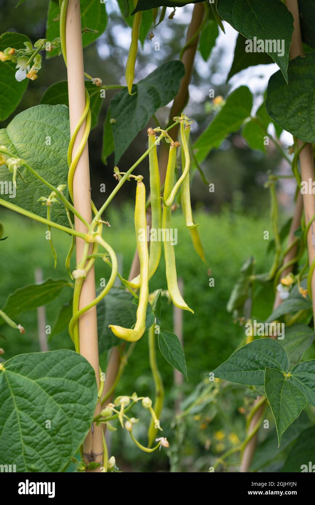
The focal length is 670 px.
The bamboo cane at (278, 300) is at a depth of 749 millimetres.
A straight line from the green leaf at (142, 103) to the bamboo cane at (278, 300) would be 268 millimetres long.
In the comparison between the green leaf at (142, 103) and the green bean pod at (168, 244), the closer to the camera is the green bean pod.
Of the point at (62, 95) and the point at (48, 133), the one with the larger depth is the point at (62, 95).
